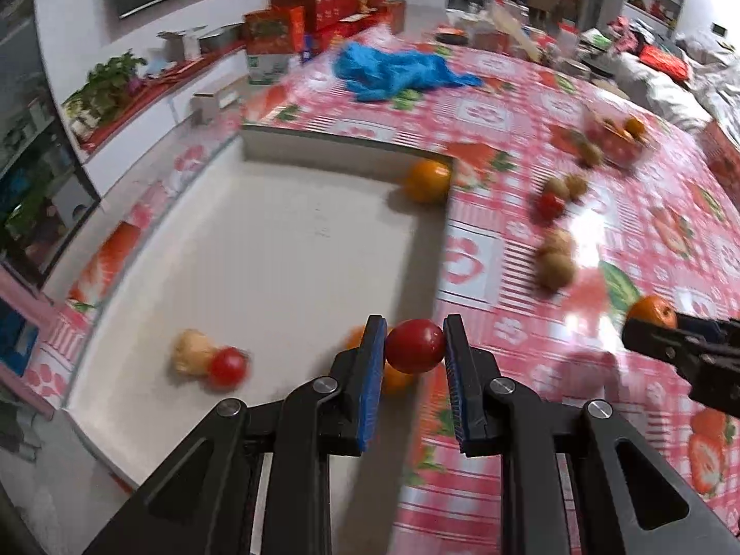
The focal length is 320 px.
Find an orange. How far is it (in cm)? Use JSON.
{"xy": [427, 181], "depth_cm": 24.2}
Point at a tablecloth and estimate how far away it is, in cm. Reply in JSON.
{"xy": [595, 209], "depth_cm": 29.1}
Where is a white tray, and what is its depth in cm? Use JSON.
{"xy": [288, 262], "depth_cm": 21.2}
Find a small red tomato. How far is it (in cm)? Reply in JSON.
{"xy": [414, 344], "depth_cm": 11.2}
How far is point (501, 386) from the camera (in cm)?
7.7
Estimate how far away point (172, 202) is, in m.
0.196
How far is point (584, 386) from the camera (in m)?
0.174
